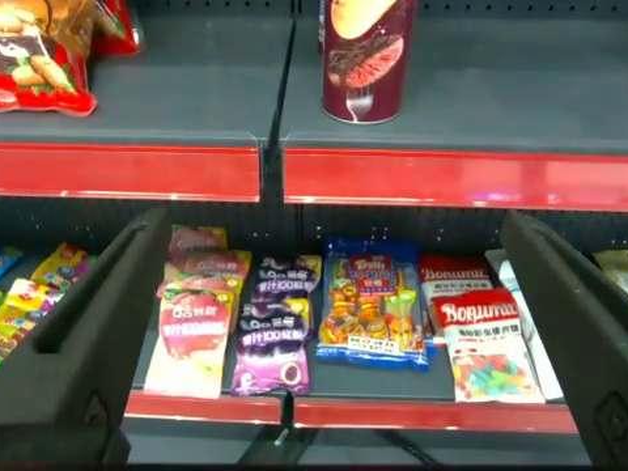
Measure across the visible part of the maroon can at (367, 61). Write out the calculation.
Real size ~ 6.0 cm
Edge pixels: (323, 61), (406, 61)
Size in pixels = 406 - 323 = 83 px
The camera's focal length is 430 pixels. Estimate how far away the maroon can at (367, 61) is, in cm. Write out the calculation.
Depth = focal length * real size / size in pixels = 430 * 6.0 / 83 = 31.1 cm
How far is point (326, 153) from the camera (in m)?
0.312
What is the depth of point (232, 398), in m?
0.605
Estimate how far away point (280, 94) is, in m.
0.383
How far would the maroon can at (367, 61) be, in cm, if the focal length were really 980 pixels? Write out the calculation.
Depth = focal length * real size / size in pixels = 980 * 6.0 / 83 = 70.8 cm
